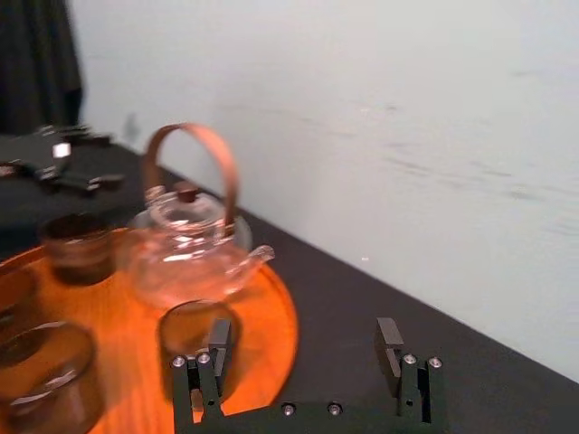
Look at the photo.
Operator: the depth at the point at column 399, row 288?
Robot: It's 0.488m away.
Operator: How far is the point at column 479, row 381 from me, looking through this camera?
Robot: It's 0.352m away.
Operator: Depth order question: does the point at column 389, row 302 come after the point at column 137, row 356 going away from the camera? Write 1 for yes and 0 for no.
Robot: 1
